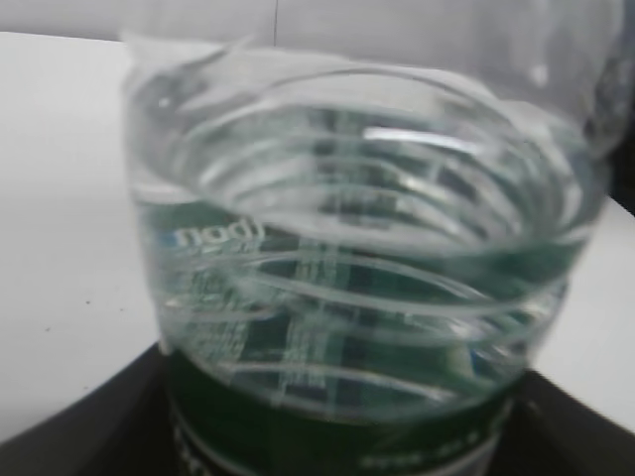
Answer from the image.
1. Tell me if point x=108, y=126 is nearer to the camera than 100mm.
No.
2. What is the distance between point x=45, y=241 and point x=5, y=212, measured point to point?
21mm.
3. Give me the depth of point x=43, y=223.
169mm.
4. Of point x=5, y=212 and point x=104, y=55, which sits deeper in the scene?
Point x=104, y=55.
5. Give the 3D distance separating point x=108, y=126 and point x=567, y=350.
219mm.
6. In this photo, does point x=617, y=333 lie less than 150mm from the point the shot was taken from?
No.
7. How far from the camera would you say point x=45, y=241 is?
163mm.
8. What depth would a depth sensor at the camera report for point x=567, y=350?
170mm.
